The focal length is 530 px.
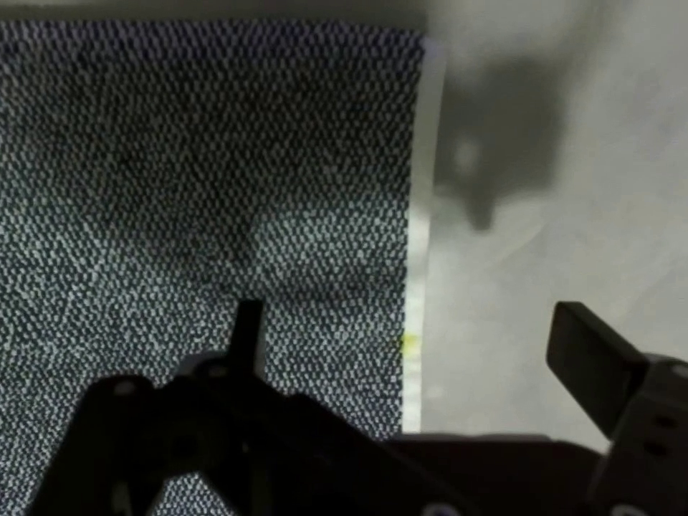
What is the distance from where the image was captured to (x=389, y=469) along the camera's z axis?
7.8 cm

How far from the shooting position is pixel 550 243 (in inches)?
8.83

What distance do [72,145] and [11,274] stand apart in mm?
58

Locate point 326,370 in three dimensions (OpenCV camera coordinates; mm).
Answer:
(-8, 47, 221)

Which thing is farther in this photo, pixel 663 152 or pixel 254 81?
pixel 663 152

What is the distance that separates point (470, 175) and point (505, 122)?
2.3 cm

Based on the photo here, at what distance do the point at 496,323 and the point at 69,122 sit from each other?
188 millimetres

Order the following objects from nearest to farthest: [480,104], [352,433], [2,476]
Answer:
[352,433] → [480,104] → [2,476]

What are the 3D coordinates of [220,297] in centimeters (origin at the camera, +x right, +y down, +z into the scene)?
(-4.8, 1.6, 20.3)

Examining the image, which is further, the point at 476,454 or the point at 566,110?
the point at 566,110

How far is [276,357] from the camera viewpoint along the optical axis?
21.7 centimetres

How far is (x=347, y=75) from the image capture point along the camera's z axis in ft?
0.576

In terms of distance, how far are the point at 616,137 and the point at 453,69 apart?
0.071m

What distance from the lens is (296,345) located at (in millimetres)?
215

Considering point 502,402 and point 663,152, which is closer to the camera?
point 663,152

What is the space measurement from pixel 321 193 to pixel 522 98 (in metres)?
0.084

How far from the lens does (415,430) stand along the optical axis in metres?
0.235

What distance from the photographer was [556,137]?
209mm

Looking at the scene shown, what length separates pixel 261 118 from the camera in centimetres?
18.0

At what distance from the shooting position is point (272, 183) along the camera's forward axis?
0.189m

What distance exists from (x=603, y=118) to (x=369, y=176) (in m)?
0.095

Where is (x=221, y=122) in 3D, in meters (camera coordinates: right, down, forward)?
(-0.042, -0.047, 0.179)

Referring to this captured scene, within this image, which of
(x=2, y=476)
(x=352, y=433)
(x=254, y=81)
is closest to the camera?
(x=352, y=433)
